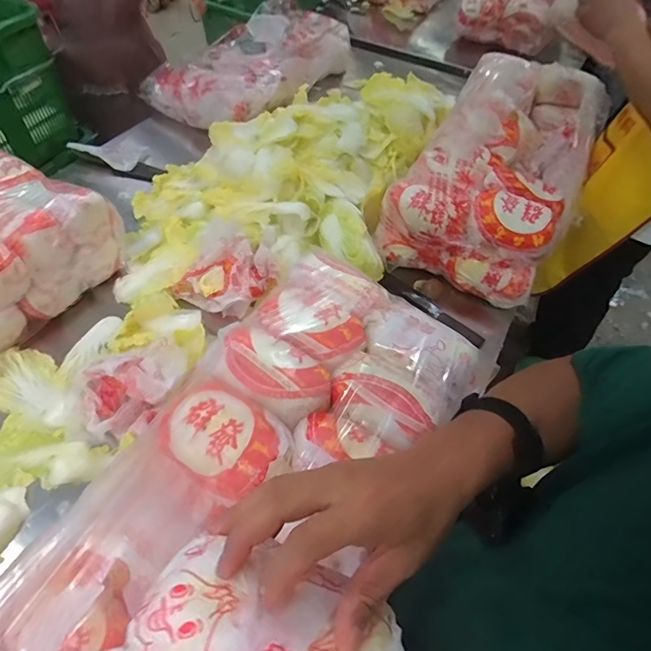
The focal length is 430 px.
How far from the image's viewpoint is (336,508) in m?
0.24

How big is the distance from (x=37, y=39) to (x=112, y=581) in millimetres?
1301

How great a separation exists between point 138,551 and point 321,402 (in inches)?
11.11

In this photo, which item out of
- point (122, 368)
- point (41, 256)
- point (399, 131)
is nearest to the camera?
point (122, 368)

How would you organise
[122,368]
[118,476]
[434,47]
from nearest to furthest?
[118,476] < [122,368] < [434,47]

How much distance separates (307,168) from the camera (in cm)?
92.7

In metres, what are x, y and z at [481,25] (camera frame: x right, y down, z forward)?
(0.507, -0.977, 1.398)

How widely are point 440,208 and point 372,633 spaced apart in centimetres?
71.9

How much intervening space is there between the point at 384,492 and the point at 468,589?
0.15 metres

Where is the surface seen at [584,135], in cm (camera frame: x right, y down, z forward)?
(59.7, -43.9, 99.0)

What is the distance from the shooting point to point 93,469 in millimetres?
666

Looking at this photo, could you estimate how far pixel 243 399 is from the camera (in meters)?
0.56

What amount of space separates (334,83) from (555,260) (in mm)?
891

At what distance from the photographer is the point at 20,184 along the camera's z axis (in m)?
0.83

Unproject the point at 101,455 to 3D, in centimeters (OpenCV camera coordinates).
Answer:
(-35.1, 20.4, 67.2)

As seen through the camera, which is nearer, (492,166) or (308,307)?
(308,307)

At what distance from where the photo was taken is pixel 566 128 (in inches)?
41.25

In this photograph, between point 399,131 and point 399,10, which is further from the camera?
point 399,10

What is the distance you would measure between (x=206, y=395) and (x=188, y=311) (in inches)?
12.14

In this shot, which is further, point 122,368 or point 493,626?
point 122,368

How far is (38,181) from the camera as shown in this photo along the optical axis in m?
0.82

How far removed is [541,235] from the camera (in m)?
0.77

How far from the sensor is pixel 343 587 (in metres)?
0.26
